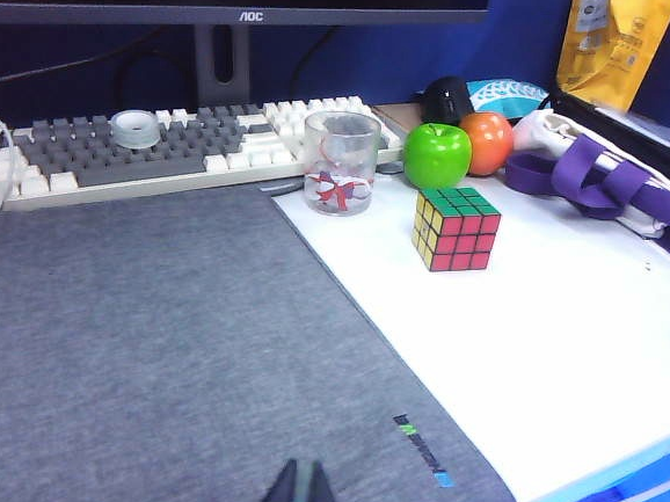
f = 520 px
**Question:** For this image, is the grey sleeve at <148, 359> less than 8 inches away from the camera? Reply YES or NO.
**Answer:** NO

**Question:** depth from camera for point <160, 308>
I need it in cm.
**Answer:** Approximately 37.2 centimeters

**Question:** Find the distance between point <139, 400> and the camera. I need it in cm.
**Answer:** Approximately 29.9 centimeters

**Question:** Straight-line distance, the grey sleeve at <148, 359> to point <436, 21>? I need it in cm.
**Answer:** Approximately 50.8 centimeters

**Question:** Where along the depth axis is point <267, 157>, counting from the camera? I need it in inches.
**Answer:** Approximately 22.6 inches

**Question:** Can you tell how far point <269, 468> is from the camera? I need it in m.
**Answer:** Approximately 0.265 meters

